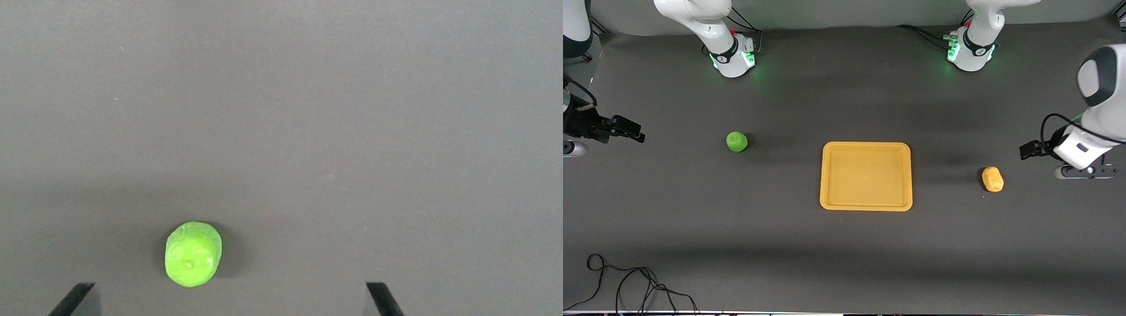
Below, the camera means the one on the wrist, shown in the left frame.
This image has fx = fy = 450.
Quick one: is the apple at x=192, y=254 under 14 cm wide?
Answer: Yes.
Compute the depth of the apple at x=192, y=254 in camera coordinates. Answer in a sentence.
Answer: The range from the camera to the apple at x=192, y=254 is 54.6 cm.
